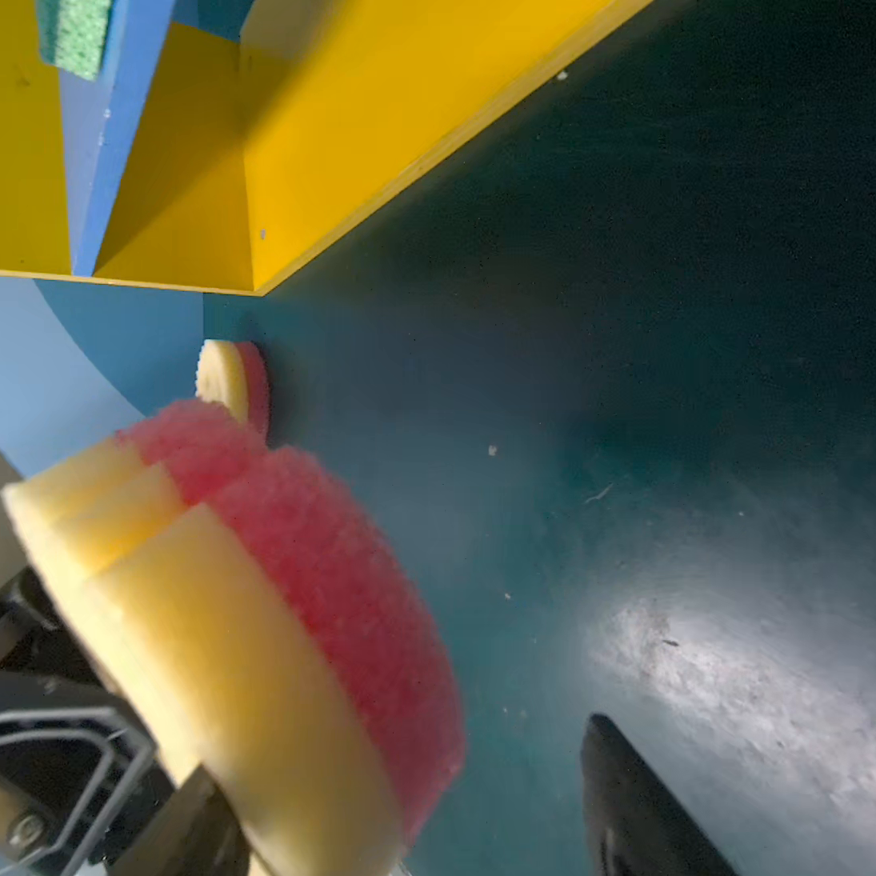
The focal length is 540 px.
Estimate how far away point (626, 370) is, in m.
0.19
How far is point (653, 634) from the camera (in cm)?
19.1
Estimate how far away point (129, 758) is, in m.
0.14
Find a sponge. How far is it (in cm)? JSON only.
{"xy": [234, 594], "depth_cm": 8.8}
